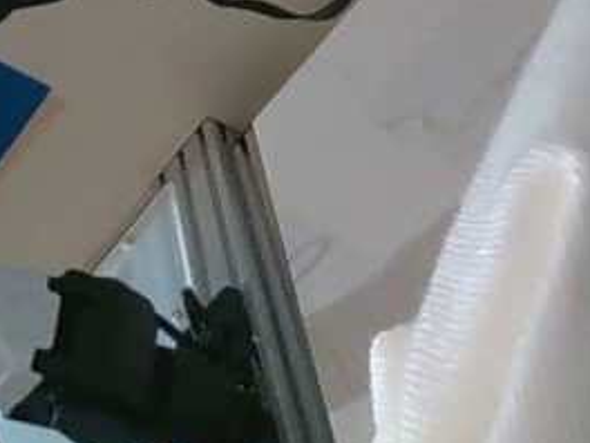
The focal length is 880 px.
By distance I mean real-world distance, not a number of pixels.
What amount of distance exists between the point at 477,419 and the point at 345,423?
0.451 metres

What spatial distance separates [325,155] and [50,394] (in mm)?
249

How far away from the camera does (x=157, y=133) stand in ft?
2.644

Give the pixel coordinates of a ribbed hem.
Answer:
[448,323]

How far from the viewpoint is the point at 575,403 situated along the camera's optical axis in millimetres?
58

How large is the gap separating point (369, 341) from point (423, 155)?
0.119 meters

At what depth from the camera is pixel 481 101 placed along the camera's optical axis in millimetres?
514

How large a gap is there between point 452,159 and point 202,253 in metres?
0.265

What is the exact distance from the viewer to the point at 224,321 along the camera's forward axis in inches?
24.67

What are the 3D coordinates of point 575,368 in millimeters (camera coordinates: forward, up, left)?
(58, -10, -19)

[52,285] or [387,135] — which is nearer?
[52,285]

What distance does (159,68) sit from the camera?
0.764 meters

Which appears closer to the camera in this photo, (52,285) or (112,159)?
(52,285)

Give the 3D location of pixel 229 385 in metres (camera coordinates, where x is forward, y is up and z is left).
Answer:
(0.556, -0.101, 0.039)

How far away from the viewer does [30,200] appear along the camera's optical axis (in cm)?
82.6

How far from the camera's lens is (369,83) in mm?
618

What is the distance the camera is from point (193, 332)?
2.115 feet

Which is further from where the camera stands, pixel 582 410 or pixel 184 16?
pixel 184 16
